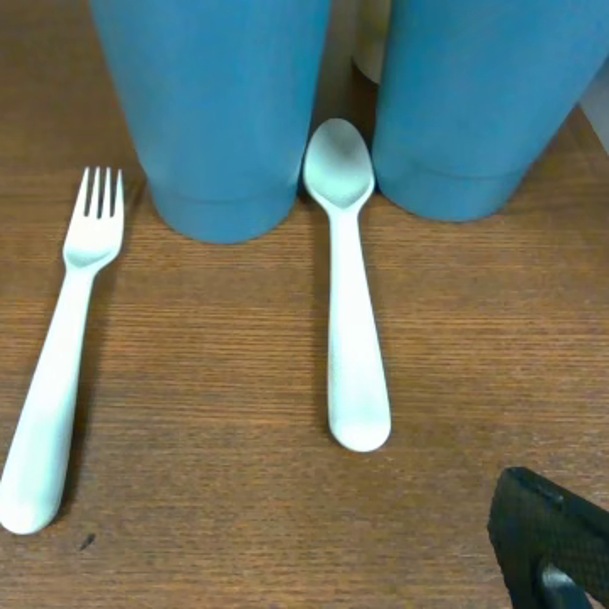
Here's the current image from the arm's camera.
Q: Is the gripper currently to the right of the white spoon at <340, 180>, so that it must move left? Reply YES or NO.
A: NO
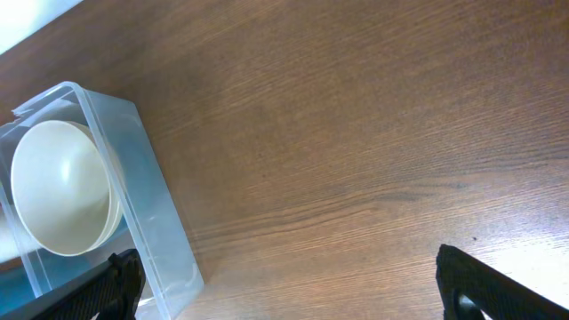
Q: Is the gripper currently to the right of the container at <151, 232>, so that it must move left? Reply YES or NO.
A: YES
